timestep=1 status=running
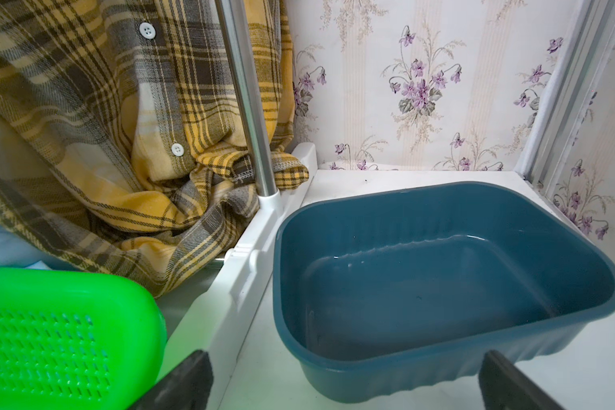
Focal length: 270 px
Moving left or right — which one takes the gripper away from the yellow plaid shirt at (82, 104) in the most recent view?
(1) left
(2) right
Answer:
2
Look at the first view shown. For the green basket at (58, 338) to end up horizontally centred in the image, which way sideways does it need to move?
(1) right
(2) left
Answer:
1
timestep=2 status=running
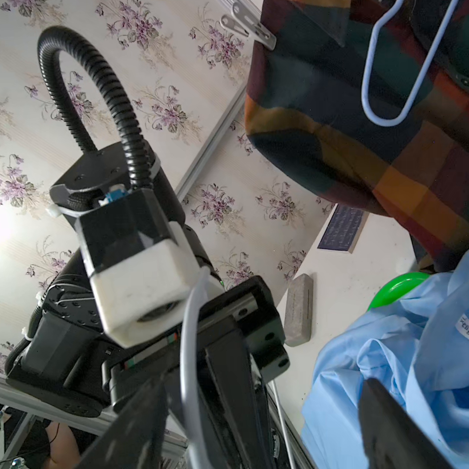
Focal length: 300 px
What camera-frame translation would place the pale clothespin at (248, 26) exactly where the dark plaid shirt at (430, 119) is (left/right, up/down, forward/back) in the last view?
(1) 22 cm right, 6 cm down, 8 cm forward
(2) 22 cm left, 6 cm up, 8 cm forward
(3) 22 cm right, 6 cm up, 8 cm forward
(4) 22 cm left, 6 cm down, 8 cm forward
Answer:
1
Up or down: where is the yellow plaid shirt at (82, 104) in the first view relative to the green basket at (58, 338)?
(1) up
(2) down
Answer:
1
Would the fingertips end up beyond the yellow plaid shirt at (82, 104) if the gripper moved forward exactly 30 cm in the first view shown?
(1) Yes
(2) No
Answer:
1
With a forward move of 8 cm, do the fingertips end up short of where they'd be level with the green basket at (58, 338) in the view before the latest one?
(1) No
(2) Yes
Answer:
1
